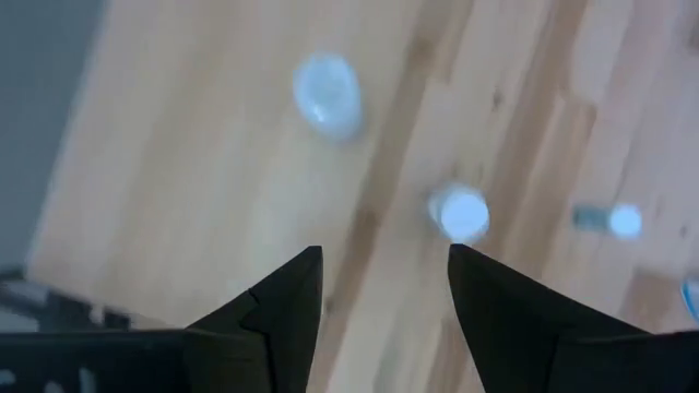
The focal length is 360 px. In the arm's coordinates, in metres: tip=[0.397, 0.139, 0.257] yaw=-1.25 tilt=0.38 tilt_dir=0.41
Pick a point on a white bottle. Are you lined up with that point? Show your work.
White bottle: at (457, 207)
Where the gripper would land: (372, 225)
Offset right in the picture ≈ 0.066 m
Offset up in the picture ≈ 0.017 m
Picture right, in the arm's axes = (cos(yaw), sin(yaw)) = (cos(-1.25), sin(-1.25)) = (0.315, -0.949)
Picture up, in the arm's axes = (-sin(yaw), cos(yaw)) = (0.949, 0.315)
Move = offset right * picture right + offset up * picture up = 0.066 * (0.315, -0.949) + 0.017 * (0.949, 0.315) = (0.037, -0.057) m
New position = tip + move = (0.397, 0.139) + (0.037, -0.057) = (0.434, 0.082) m
Distance to move = sqrt(0.037^2 + (-0.057)^2) = 0.068 m
Lined up (within 0.02 m)? 0.068 >= 0.02, so no
